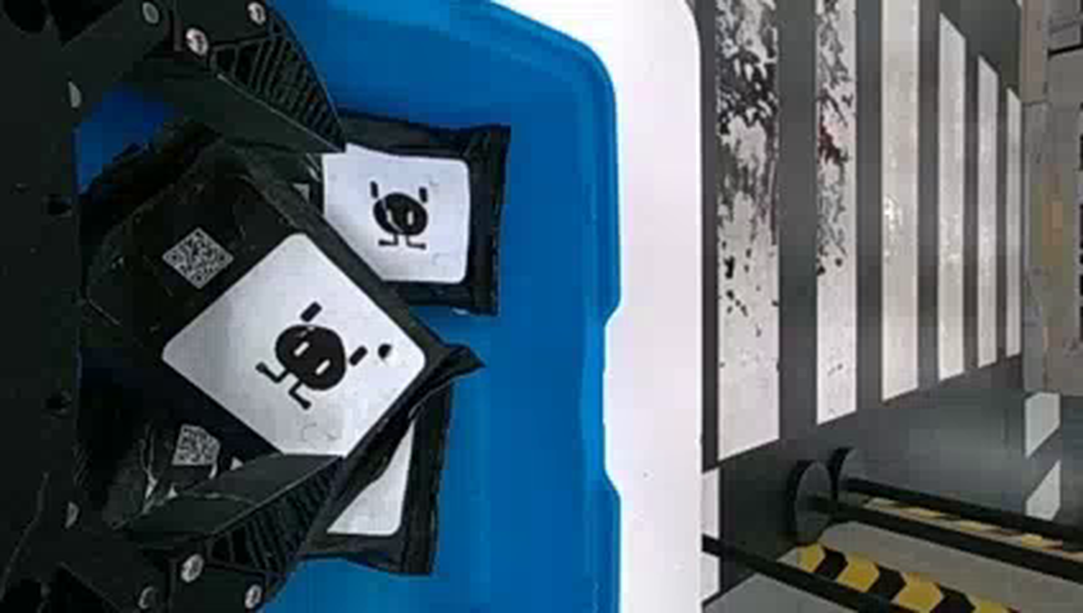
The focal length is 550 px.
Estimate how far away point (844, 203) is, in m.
2.428
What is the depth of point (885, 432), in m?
2.769
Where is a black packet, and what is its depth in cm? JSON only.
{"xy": [185, 226], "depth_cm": 17.9}
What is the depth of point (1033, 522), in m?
1.841
